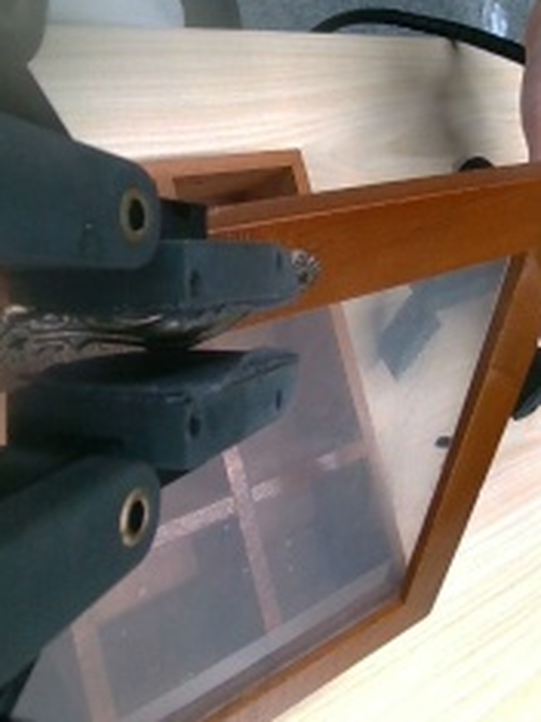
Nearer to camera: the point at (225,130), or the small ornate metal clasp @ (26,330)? small ornate metal clasp @ (26,330)
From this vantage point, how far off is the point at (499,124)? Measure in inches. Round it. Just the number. 17
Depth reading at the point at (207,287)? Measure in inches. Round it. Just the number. 3
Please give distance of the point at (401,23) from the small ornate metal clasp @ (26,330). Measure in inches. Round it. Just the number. 17
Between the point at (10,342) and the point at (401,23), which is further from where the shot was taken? point at (401,23)
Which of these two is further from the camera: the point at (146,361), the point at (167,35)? point at (167,35)
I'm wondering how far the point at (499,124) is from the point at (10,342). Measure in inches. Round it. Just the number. 16
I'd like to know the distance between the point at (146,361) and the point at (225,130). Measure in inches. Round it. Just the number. 10
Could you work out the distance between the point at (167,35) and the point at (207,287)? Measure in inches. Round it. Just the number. 11
